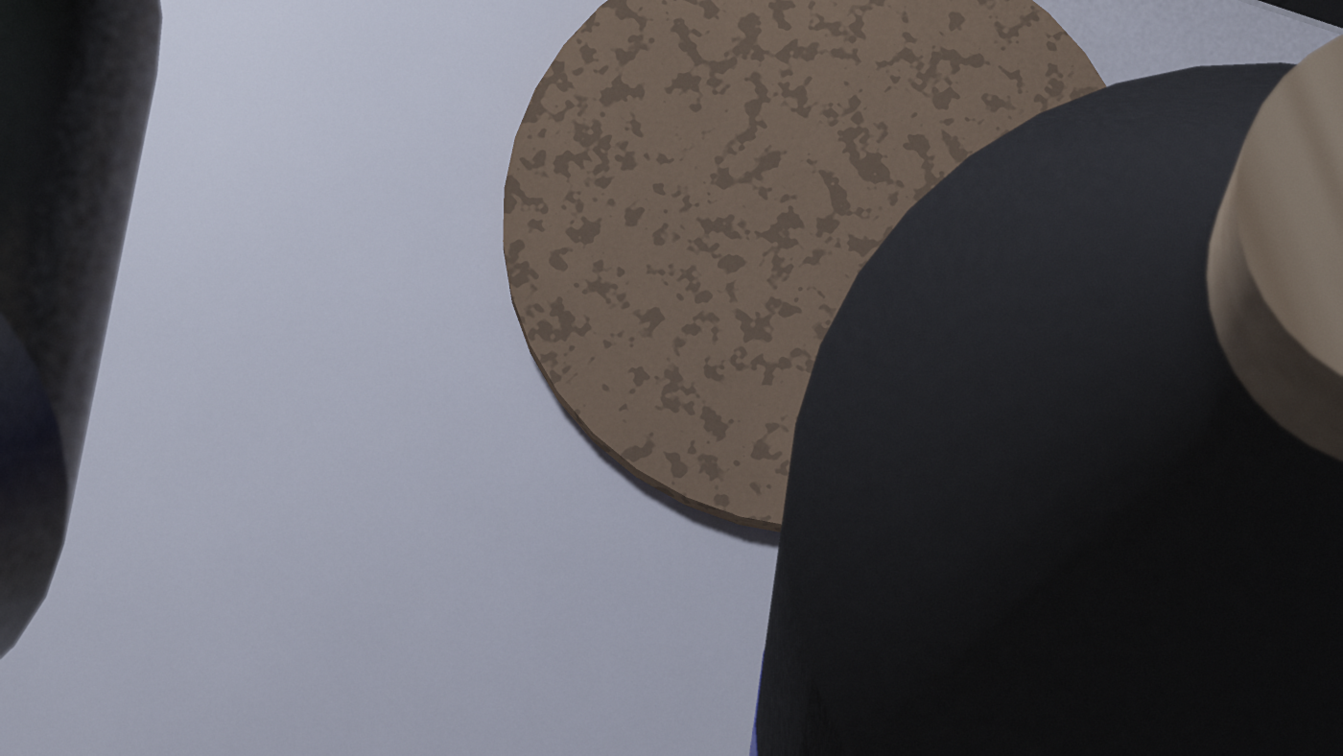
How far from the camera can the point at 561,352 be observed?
0.642 m

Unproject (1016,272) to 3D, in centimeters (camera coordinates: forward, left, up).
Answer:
(37.4, -2.9, 0.9)

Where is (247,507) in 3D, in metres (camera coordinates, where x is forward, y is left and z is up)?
(0.638, 0.060, -0.018)

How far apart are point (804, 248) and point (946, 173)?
0.024m

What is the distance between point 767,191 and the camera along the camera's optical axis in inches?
25.62

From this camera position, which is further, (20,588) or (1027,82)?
(1027,82)

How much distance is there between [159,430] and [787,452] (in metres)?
0.089

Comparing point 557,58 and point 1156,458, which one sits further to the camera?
point 557,58

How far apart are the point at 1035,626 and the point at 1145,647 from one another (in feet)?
0.037

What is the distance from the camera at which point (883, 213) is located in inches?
25.59

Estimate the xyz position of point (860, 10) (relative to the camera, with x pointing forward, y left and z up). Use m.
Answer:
(0.660, -0.028, 0.054)

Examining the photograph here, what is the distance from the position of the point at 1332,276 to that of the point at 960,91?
33.7cm

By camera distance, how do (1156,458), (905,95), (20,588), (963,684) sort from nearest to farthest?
(20,588) < (1156,458) < (963,684) < (905,95)

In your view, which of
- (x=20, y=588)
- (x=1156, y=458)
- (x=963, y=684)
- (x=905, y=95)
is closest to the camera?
(x=20, y=588)

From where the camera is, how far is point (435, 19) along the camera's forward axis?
663 mm

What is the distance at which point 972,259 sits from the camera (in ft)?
1.259

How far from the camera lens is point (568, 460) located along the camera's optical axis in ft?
2.105

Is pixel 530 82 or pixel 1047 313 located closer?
pixel 1047 313

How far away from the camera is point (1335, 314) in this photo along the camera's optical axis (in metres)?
0.320

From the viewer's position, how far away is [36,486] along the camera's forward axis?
0.277m

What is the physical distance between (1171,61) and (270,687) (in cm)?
16.1

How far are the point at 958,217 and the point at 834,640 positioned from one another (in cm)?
3.9

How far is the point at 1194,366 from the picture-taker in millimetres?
343
